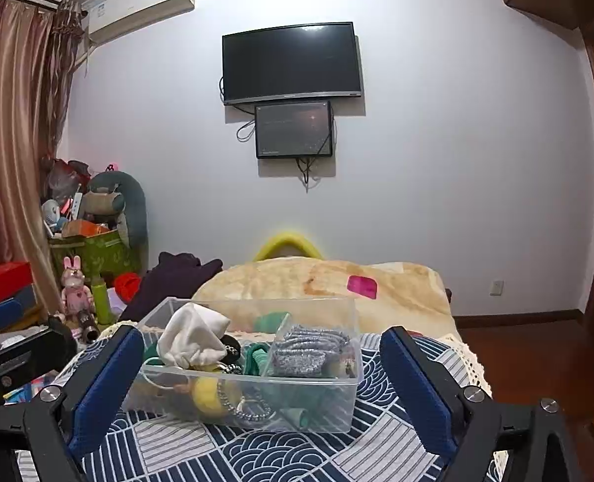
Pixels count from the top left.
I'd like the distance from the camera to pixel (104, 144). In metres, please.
1.71 m.
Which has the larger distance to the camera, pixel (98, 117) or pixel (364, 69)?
Pixel (98, 117).
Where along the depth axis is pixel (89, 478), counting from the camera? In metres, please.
0.17 m.
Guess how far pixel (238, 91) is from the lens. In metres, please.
1.48 m.
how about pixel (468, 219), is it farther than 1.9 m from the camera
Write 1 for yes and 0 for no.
0
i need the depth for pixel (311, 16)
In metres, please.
1.38 m.
